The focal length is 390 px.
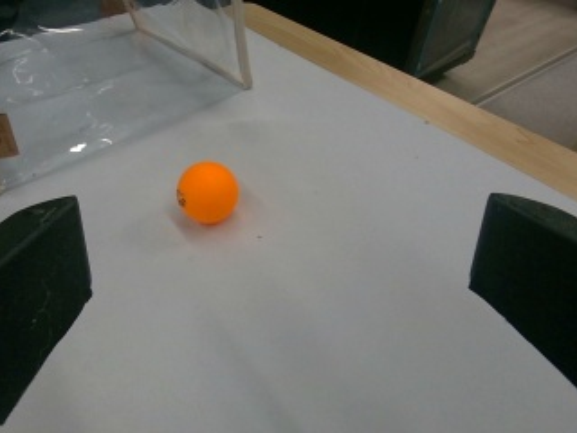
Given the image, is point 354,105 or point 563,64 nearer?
point 354,105

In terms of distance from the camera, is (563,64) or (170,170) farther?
(563,64)

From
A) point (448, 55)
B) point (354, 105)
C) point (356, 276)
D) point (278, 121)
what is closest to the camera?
point (356, 276)

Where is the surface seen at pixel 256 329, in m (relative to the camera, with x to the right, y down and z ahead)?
(-0.017, 0.061, 0.213)

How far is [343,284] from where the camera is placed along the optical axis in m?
0.239

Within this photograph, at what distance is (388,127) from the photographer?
0.355m

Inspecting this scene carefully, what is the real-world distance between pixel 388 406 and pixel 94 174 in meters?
0.250

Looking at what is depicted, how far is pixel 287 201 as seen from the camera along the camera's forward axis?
0.283m

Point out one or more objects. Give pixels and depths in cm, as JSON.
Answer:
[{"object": "orange ball", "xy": [208, 192], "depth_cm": 23.9}, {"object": "wooden strip", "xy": [449, 118], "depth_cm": 41.0}]

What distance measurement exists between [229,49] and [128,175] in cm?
22.0

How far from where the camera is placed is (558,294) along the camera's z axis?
7.6 cm

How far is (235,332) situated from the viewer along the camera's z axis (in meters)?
0.210

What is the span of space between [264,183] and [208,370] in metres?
0.144

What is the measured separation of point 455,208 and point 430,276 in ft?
0.226

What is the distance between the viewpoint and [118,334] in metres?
0.203

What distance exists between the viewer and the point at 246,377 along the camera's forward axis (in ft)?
0.639

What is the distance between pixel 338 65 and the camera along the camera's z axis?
0.474 metres

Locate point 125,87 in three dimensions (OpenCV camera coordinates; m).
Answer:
(-0.162, -0.128, 0.375)
